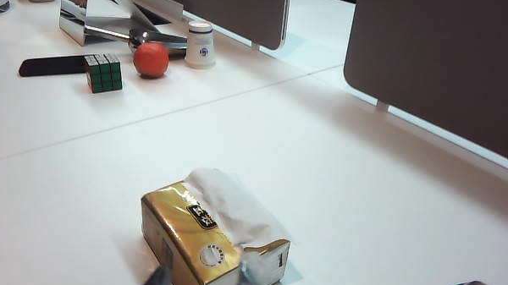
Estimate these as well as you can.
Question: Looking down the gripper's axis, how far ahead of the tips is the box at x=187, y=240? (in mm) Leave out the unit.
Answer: 184

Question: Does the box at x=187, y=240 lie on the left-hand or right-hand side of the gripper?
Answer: left

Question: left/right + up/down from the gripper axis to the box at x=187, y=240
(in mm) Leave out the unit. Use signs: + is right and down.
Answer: -46, 203

